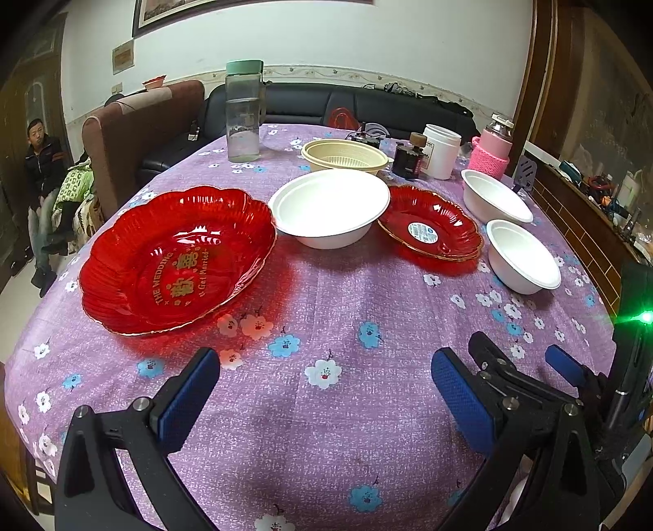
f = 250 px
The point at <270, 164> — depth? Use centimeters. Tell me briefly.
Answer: The camera sees the point at <270, 164> at a depth of 43.7 centimeters.
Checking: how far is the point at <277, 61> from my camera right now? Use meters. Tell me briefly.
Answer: From the lens, the point at <277, 61> is about 1.239 meters away.
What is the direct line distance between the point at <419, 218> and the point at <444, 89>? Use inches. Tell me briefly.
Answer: From the point at <419, 218> to the point at <444, 89> it is 65.3 inches.
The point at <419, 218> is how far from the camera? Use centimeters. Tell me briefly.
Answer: The distance from the camera to the point at <419, 218> is 34.8 centimeters.
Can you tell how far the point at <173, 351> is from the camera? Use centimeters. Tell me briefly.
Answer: The z-distance from the camera to the point at <173, 351> is 16.7 centimeters.
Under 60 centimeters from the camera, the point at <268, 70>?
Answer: No
